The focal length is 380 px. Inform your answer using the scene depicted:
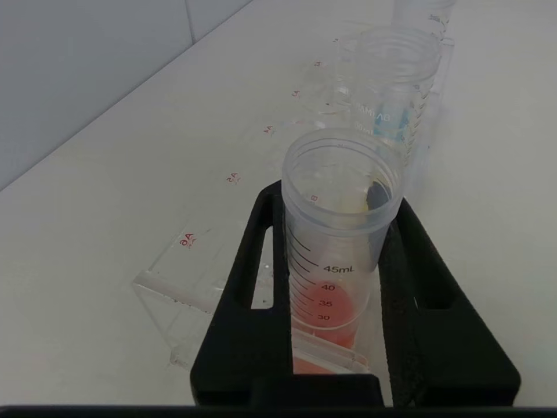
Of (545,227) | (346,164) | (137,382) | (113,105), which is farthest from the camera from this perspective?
(113,105)

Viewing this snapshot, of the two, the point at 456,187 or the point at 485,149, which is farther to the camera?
the point at 485,149

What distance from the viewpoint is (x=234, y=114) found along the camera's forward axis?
328 mm

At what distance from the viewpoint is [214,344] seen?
0.07 meters

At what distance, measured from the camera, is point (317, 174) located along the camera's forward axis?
120 millimetres

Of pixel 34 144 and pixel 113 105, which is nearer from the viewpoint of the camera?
pixel 34 144

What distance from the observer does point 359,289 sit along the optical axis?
0.394 feet

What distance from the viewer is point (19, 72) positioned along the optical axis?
10.04 inches

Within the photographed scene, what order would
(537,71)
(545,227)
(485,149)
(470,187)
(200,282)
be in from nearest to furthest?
(200,282) < (545,227) < (470,187) < (485,149) < (537,71)

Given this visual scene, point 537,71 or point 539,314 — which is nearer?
point 539,314

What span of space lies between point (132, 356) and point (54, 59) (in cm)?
21.9

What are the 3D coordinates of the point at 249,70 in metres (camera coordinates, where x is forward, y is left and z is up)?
(0.379, 0.029, 0.140)

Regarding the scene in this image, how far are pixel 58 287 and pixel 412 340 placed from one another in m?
0.21

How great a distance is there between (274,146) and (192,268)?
0.404 feet

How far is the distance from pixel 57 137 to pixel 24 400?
0.19 m

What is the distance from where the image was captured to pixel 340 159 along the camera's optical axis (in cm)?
11.7

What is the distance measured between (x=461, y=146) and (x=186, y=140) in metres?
0.22

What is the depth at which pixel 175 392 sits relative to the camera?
0.18 meters

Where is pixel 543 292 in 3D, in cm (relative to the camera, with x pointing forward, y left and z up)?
(20.5, -15.2, -4.8)

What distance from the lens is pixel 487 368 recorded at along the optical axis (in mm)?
63

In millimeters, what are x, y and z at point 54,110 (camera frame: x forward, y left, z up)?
(287, 168, 74)

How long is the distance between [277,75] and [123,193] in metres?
0.19

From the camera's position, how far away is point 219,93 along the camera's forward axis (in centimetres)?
35.1
